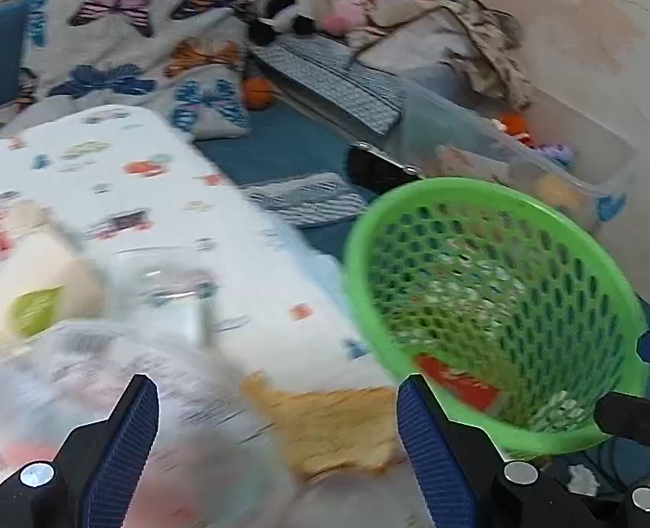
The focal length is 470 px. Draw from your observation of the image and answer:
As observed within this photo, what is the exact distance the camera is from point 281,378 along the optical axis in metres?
0.26

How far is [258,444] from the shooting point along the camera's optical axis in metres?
0.15

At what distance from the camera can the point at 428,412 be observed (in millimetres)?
102

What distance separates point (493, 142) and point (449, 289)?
33.4cm

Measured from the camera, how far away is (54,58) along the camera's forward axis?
0.88m

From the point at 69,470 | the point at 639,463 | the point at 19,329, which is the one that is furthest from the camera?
the point at 639,463

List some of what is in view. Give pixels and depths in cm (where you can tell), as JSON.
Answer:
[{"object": "clear plastic bag", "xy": [206, 457]}, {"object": "bread slice", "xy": [332, 423], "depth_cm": 23.8}, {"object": "white carton", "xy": [32, 306], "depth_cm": 20.7}]

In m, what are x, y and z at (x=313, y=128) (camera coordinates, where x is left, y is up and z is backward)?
(0.025, 0.338, -1.137)

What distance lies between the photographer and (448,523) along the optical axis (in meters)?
0.08

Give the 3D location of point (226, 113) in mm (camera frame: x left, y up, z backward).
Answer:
(228, 357, -1048)

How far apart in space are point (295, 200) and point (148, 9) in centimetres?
62.7

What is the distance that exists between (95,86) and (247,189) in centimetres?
45.8

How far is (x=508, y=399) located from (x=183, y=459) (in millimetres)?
435

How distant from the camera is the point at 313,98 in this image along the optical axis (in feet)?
3.70

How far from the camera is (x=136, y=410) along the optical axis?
0.10 metres

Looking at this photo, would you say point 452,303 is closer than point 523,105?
Yes

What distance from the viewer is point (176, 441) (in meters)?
0.16

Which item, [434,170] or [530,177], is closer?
[530,177]
